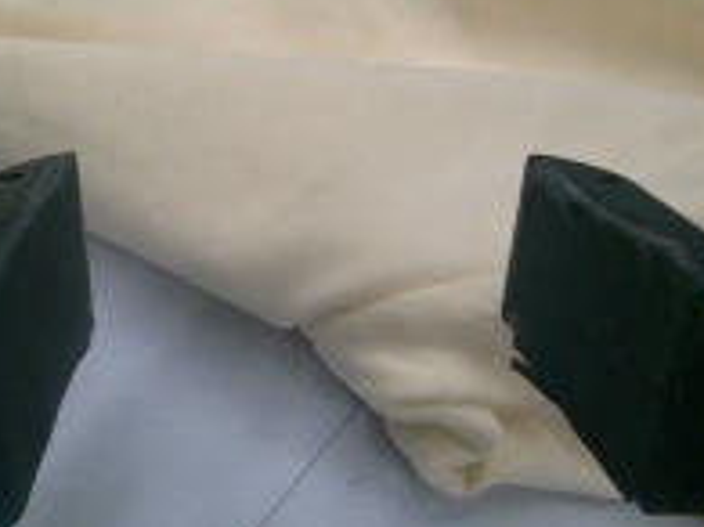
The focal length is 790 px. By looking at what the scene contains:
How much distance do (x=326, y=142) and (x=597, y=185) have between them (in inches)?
2.88

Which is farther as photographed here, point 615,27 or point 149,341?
point 615,27

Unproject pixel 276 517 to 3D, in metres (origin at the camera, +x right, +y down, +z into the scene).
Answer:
(-0.014, 0.047, 0.141)

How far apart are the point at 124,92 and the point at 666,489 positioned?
0.119m

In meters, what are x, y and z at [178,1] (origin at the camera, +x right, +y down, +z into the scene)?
(-0.041, -0.061, 0.181)

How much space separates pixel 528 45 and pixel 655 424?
0.150 m

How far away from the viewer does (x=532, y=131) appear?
7.26 inches

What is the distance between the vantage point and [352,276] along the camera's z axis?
0.153 metres

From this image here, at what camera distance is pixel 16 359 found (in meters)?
0.082

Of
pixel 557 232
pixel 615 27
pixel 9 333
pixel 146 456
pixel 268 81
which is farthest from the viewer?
pixel 615 27

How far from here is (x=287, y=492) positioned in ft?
0.474

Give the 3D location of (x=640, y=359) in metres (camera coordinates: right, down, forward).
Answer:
(0.030, 0.010, 0.088)

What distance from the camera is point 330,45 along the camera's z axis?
194 millimetres

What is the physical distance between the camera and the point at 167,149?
6.08 inches

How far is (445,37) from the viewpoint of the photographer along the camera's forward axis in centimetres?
20.8

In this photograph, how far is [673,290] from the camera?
8.4 cm

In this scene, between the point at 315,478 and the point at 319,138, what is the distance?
0.226 ft

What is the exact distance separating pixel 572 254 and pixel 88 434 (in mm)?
89

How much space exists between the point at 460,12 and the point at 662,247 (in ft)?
0.456

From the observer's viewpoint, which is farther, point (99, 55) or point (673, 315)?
point (99, 55)

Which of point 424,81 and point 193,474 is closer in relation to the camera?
point 193,474

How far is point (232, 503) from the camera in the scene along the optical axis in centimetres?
14.0

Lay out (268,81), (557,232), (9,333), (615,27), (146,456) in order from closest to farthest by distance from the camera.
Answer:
(9,333), (557,232), (146,456), (268,81), (615,27)
